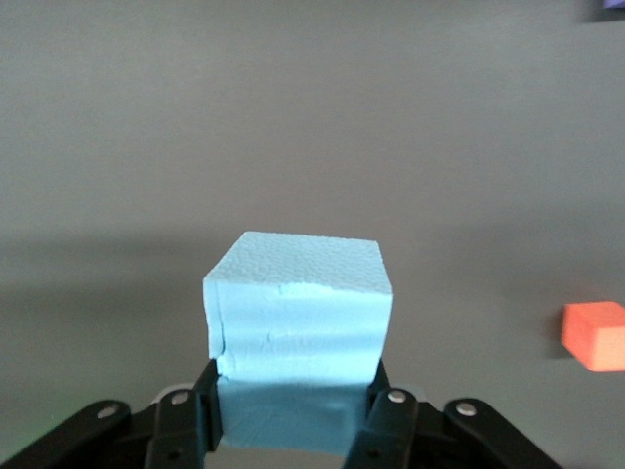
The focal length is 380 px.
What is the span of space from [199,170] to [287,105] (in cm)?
13.7

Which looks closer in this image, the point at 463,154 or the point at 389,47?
the point at 389,47

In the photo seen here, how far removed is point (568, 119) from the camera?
0.437 m

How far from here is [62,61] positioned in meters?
0.446

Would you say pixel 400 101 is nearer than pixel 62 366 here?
Yes

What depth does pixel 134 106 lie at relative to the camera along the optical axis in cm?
45.7

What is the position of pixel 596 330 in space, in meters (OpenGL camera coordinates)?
(0.338, -0.114, -0.450)

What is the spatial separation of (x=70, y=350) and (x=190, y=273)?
23.8 centimetres

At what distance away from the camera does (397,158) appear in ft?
1.509

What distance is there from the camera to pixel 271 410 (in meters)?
0.128

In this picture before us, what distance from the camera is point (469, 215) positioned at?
476mm

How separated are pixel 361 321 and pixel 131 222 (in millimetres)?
466

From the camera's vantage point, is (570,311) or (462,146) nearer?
(462,146)

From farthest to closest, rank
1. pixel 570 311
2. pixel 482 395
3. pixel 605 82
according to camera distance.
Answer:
pixel 482 395
pixel 570 311
pixel 605 82

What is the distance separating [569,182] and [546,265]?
10.9 cm

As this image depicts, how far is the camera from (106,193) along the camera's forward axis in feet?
1.612

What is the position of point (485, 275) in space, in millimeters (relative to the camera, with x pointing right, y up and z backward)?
(226, -52, -499)

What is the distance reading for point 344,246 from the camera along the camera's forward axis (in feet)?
0.513

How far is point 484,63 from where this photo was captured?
42.4 centimetres

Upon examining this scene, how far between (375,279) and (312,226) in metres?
0.367

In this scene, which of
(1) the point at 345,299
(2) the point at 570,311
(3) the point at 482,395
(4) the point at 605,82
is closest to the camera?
(1) the point at 345,299

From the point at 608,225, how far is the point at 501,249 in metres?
0.133

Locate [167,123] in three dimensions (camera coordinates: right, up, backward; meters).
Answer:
(-0.181, 0.138, -0.461)
